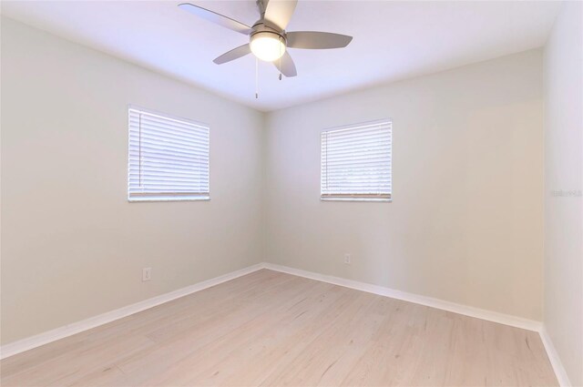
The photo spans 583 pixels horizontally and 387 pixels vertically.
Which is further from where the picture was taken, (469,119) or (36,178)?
(469,119)

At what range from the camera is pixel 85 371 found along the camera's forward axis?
1.73 meters

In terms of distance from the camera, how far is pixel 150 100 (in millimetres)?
2715

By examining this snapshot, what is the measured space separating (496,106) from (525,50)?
1.59ft

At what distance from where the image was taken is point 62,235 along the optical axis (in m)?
2.14

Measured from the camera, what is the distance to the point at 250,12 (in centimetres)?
183

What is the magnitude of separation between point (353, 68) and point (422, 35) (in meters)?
0.70

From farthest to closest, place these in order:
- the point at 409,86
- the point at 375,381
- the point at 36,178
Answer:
the point at 409,86
the point at 36,178
the point at 375,381

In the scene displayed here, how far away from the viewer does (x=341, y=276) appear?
3.37 m

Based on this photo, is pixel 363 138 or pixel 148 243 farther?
pixel 363 138

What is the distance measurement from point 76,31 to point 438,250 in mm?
3790

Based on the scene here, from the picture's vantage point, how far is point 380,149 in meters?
3.09

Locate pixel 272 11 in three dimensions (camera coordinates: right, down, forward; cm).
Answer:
(-11, -104, 149)

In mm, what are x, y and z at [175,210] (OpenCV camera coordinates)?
(-1321, 197, 2961)

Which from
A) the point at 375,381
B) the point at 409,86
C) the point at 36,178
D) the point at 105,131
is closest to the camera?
the point at 375,381

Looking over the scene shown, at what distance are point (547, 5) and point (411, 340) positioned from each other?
2.57 metres

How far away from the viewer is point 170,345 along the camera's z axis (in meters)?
2.02

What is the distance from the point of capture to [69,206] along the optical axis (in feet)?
7.15

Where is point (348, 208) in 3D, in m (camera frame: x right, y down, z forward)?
(0.73, 0.19, 3.32)

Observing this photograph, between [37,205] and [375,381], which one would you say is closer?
[375,381]

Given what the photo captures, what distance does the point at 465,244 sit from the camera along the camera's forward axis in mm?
2555

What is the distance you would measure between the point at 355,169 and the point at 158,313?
2676 mm

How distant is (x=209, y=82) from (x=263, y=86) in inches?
24.5
